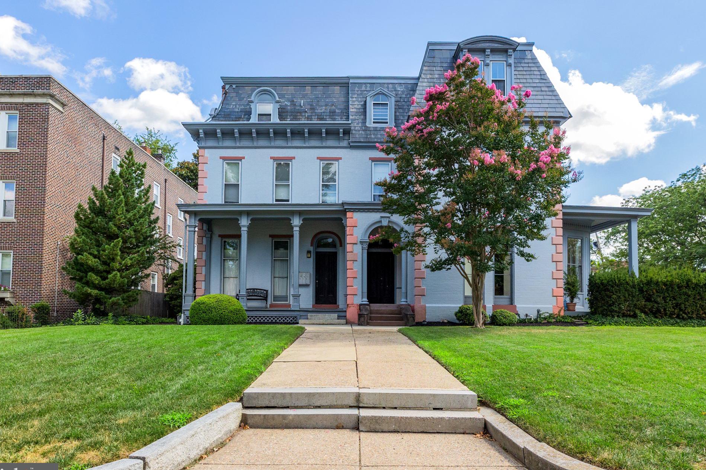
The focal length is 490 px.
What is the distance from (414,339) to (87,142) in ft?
59.6

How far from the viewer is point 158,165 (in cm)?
2872

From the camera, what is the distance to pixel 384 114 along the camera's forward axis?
20389 millimetres

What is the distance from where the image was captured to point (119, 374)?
6740 millimetres

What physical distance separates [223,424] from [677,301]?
16920 mm

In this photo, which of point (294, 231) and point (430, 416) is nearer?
point (430, 416)

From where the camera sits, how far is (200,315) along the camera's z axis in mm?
16118

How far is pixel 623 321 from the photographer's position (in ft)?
53.0

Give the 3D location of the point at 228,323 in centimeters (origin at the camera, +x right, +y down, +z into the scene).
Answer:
(-404, 289, 1609)

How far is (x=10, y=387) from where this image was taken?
236 inches

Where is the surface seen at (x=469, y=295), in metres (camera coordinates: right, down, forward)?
(4.17, 2.18, 17.66)

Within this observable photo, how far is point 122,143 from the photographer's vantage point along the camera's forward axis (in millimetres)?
25662

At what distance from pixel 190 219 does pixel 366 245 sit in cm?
683

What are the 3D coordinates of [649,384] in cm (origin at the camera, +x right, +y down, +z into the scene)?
(371, 188, 616)

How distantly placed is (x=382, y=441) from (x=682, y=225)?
1269 inches

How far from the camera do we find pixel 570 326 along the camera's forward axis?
15116 mm

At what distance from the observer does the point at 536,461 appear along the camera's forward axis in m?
4.24

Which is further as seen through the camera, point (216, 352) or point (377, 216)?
point (377, 216)

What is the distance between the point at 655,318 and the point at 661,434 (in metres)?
14.0

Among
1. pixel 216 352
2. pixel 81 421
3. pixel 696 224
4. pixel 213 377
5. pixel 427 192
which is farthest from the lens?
pixel 696 224

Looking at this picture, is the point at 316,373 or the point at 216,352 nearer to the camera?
the point at 316,373

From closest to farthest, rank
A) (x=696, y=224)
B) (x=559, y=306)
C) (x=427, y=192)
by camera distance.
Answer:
(x=427, y=192), (x=559, y=306), (x=696, y=224)

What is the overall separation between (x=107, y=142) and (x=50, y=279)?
7.96 m
